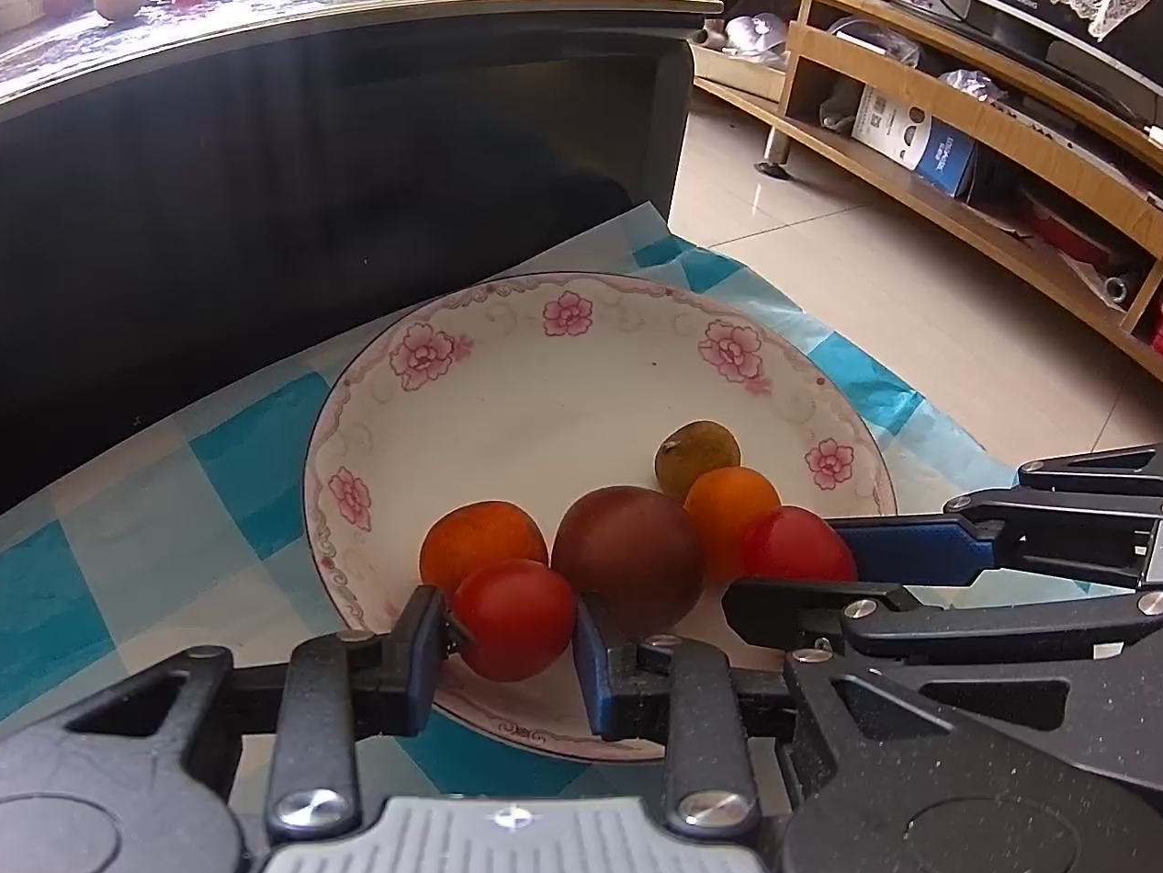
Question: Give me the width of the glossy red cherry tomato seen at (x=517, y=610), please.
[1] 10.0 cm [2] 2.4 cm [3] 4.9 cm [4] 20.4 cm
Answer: [2] 2.4 cm

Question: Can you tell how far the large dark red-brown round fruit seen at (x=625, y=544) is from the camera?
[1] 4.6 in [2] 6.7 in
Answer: [2] 6.7 in

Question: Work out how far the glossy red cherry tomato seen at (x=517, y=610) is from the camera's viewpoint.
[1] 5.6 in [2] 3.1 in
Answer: [1] 5.6 in

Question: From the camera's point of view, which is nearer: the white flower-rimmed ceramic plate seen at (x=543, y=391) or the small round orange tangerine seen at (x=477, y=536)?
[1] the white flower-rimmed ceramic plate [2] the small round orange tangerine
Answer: [2] the small round orange tangerine

